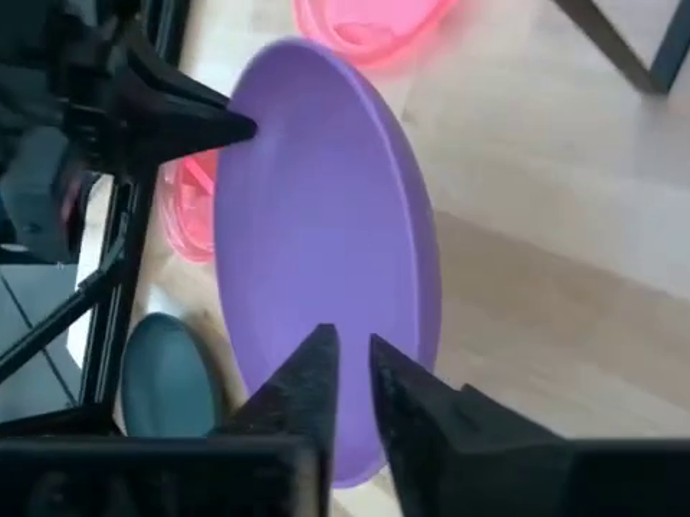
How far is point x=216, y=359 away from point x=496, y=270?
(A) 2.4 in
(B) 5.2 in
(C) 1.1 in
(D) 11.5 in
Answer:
D
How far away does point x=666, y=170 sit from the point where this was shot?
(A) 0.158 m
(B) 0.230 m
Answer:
B
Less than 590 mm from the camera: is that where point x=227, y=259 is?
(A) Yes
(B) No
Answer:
A
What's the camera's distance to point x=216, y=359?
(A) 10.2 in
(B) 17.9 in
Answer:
B
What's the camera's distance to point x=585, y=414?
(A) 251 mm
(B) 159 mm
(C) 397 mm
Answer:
A
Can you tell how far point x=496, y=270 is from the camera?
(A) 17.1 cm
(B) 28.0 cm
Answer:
B
